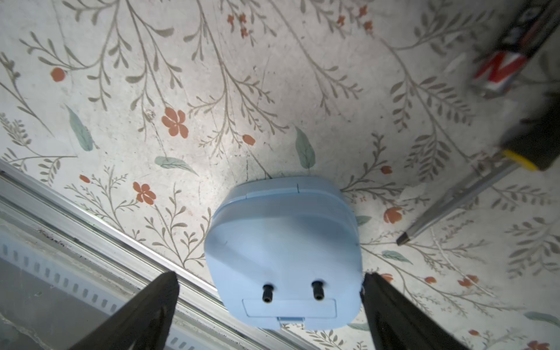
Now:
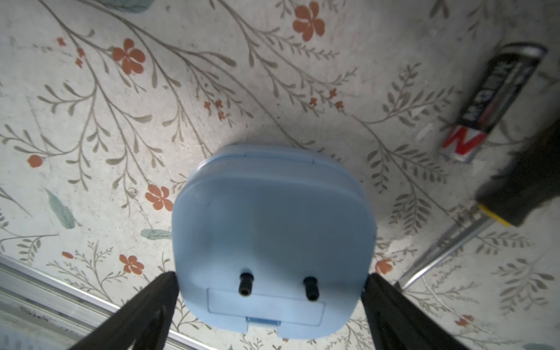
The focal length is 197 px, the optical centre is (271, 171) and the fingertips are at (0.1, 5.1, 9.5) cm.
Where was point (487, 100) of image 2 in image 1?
[533, 18]
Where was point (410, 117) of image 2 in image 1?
[443, 44]
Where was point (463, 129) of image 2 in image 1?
[499, 55]
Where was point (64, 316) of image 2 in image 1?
[79, 242]
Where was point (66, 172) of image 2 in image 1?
[87, 89]
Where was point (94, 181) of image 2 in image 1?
[113, 100]
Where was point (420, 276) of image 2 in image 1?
[429, 227]
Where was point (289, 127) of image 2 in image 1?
[312, 49]
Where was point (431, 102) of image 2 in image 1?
[468, 27]
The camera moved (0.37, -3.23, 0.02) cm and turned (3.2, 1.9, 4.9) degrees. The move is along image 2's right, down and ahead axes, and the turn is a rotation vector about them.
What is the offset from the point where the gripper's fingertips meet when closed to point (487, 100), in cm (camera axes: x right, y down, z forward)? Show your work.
In image 1: (533, 18)
Lens distortion: small
Without the rotation = (533, 18) rotated by (-3.2, -1.9, -4.9) degrees = (493, 21)
Parallax in y = 21 - 100 = -79 px
Pixels from centre = 21 - 171 = -150 px
Depth = (focal length * move down - pixels from centre * move ahead) / parallax = (197 * (-3.23) - (-150) * 0.02) / (-79) = (-636.31 - (-3)) / (-79) = -633.31 / (-79) = 8.0 cm
Right of the camera ≈ 8.8 cm
Down from the camera ≈ -2.7 cm
Offset = (right, down, depth) - fingertips = (8.8, -2.7, 8.0) - (0.1, 5.1, 9.5) = (8.7, -7.8, -1.5) cm
Is that point where the fingertips would close? no
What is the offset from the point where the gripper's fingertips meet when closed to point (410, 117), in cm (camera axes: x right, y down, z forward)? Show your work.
In image 1: (443, 44)
Lens distortion: small
Without the rotation = (443, 44) rotated by (-3.2, -1.9, -4.9) degrees = (416, 49)
Parallax in y = 49 - 117 = -68 px
Pixels from centre = 49 - 171 = -122 px
Depth = (focal length * move down - pixels from centre * move ahead) / parallax = (197 * (-3.23) - (-122) * 0.02) / (-68) = (-636.31 - (-2.44)) / (-68) = -633.87 / (-68) = 9.3 cm
Right of the camera ≈ 6.6 cm
Down from the camera ≈ -2.4 cm
Offset = (right, down, depth) - fingertips = (6.6, -2.4, 9.3) - (0.1, 5.1, 9.5) = (6.5, -7.5, -0.2) cm
Is that point where the fingertips would close? no
